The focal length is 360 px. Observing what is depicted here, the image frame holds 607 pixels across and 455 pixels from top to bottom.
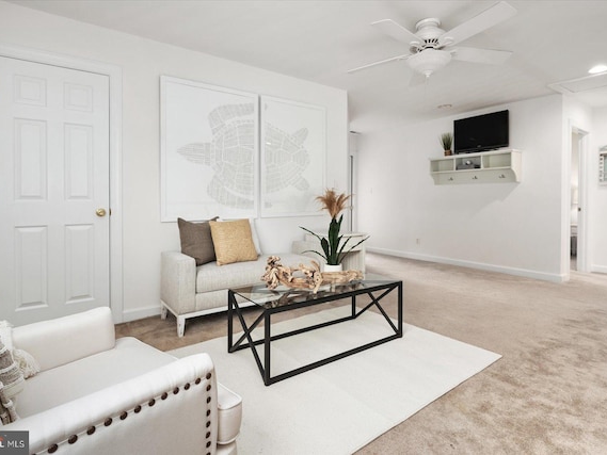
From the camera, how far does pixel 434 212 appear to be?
635cm

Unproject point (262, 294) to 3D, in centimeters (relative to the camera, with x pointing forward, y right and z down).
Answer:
(232, -26, 43)

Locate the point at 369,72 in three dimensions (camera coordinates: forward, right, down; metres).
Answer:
(4.03, 0.73, -1.70)

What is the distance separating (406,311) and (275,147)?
7.24ft

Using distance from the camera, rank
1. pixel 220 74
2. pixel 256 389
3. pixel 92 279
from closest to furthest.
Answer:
1. pixel 256 389
2. pixel 92 279
3. pixel 220 74

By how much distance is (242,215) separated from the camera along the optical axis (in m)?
3.82

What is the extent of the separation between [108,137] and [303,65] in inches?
80.7

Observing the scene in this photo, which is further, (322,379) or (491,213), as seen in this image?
(491,213)

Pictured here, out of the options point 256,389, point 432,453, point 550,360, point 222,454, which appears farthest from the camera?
point 550,360

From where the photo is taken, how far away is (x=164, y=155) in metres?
3.30

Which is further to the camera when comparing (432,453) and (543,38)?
(543,38)

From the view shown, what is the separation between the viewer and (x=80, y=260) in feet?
9.68

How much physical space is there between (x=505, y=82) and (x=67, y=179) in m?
4.73

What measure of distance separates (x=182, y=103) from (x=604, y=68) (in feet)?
14.3

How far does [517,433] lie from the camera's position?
5.39ft

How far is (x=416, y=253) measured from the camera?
6.68 m

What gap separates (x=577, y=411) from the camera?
182cm

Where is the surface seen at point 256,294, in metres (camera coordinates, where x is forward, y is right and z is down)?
(2.31, -0.30, 0.43)

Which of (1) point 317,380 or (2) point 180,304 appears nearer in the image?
(1) point 317,380

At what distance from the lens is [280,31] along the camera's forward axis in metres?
3.04

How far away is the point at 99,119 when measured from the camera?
2993 mm

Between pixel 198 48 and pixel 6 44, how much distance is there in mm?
1461

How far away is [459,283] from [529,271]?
1284mm
